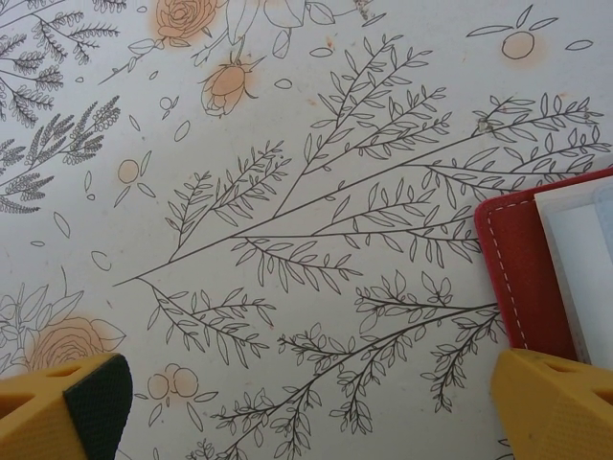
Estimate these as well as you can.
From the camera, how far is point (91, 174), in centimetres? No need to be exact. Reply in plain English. The distance between the lens and point (91, 174) is 14 centimetres.
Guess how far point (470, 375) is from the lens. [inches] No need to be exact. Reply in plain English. Measured from the camera, point (470, 375) is 4 inches away.
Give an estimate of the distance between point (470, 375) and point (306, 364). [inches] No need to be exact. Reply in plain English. From point (470, 375) to point (306, 364) it is 2 inches.
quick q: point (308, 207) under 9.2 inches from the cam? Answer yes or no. Yes.
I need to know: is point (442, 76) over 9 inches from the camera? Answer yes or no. No.
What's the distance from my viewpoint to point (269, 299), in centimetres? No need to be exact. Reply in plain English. The camera is separated from point (269, 299) by 12 centimetres.
